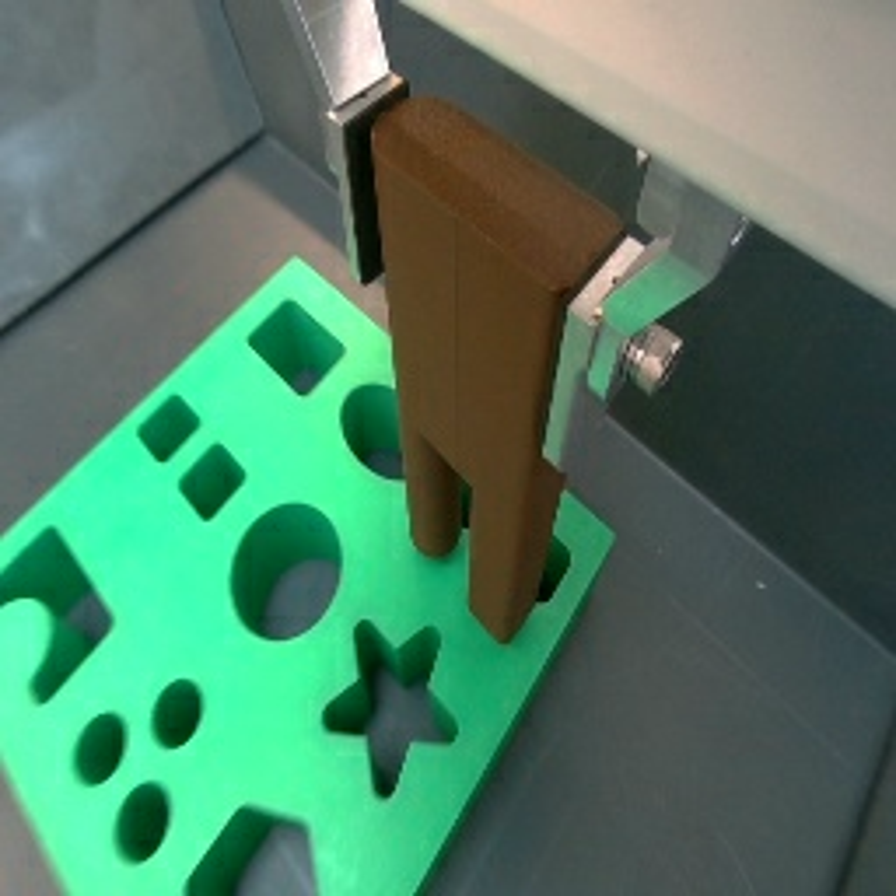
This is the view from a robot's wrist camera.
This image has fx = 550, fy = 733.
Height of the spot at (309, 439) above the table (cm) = 4.9
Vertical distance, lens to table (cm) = 28.6
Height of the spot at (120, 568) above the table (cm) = 4.9
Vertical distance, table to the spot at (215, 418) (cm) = 4.9
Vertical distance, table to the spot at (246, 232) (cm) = 0.0
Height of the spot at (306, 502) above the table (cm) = 4.9
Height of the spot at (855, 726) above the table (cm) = 0.0
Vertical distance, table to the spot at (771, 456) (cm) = 4.1
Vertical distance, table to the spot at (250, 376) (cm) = 4.9
